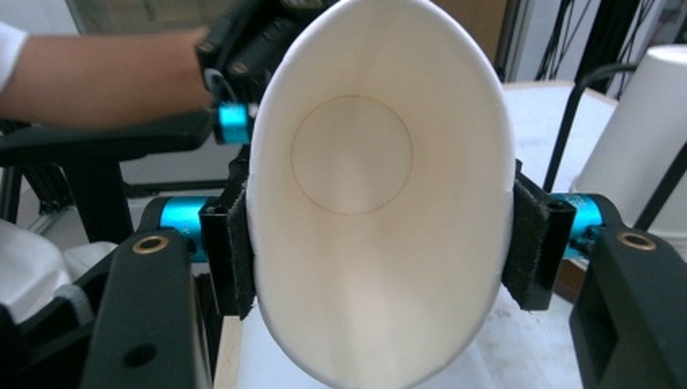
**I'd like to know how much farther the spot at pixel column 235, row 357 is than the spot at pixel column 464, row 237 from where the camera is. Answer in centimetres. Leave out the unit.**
10.0

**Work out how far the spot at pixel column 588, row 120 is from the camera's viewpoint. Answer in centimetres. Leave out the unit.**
47.0

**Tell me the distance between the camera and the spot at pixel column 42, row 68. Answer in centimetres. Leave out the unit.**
31.0

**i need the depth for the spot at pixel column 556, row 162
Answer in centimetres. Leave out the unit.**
23.9

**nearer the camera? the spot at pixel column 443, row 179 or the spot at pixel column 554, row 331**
spot at pixel column 443, row 179

